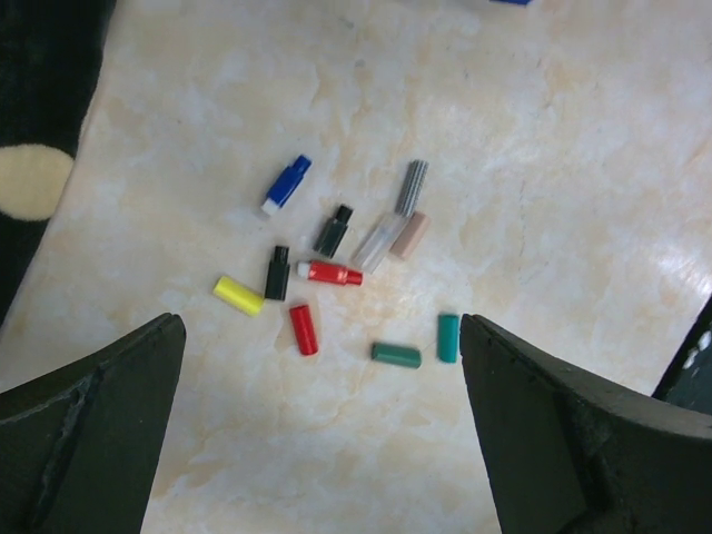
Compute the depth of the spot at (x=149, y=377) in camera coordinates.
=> ~4.6in
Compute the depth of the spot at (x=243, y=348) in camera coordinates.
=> ~11.7in
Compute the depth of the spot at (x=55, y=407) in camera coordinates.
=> ~3.0in
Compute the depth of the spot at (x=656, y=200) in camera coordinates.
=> ~13.4in
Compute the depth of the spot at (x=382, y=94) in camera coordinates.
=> ~11.8in
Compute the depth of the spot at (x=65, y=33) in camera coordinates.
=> ~8.9in
